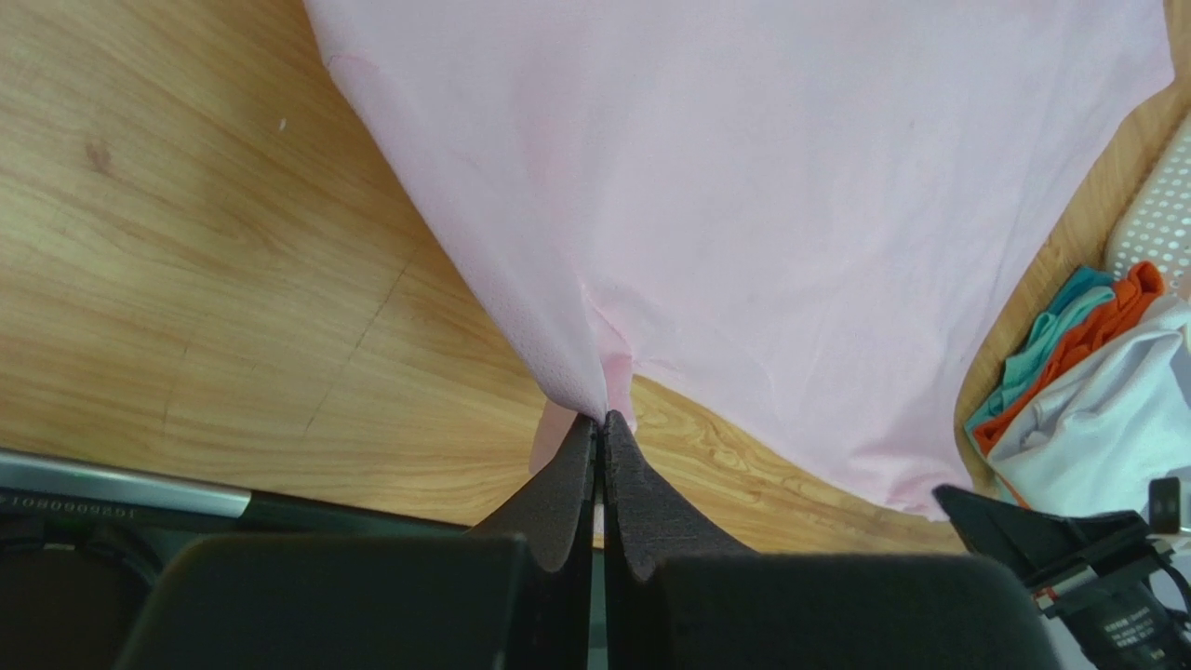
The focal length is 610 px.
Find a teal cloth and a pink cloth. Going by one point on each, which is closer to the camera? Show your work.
Teal cloth: pixel (1085, 291), depth ≈ 57.2 cm
Pink cloth: pixel (742, 187), depth ≈ 29.6 cm
Compare the depths: 29.6 < 57.2
Answer: pink cloth
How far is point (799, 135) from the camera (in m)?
0.305
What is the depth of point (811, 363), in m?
0.387
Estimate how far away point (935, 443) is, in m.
0.510
